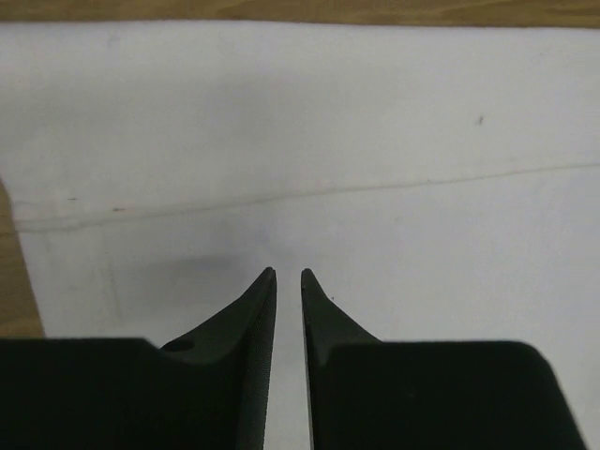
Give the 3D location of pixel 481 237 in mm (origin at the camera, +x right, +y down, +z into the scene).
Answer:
(106, 5, 216)

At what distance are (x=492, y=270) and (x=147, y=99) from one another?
0.21 meters

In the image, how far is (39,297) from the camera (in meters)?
0.15

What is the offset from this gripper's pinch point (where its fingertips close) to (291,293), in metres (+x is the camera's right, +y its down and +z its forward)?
(0.001, 0.014, 0.036)

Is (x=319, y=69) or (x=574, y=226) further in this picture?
(x=574, y=226)

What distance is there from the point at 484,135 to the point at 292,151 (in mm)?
113

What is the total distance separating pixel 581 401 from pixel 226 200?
0.31 meters

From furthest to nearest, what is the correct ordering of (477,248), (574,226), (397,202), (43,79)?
(574,226) → (477,248) → (397,202) → (43,79)

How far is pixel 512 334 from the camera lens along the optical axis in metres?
0.24

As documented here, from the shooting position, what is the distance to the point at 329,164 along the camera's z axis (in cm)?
17.9

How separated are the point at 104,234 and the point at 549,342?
0.945ft

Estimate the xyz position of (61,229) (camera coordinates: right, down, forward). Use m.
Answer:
(-0.098, 0.000, 0.148)

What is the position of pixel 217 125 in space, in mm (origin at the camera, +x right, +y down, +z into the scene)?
(-37, -46, 160)

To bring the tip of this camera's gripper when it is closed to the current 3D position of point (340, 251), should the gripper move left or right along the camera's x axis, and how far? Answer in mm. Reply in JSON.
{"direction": "right", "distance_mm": 26}

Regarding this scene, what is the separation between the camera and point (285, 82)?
6.54 inches

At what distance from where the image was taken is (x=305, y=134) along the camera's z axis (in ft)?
0.57

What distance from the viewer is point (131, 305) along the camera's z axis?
161 mm

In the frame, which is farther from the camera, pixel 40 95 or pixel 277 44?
pixel 277 44

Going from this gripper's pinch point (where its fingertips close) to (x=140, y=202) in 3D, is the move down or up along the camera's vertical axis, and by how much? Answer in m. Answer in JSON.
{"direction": "up", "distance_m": 0.030}

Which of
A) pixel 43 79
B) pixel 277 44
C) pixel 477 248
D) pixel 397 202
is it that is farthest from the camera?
pixel 477 248

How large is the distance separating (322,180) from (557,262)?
178 millimetres

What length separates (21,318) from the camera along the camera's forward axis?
14.9 cm

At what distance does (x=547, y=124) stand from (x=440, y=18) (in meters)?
0.10

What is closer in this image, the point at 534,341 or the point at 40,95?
the point at 40,95

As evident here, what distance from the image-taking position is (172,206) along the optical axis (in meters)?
0.16

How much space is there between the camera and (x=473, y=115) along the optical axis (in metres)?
0.20

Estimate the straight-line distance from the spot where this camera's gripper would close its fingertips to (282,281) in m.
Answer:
0.04
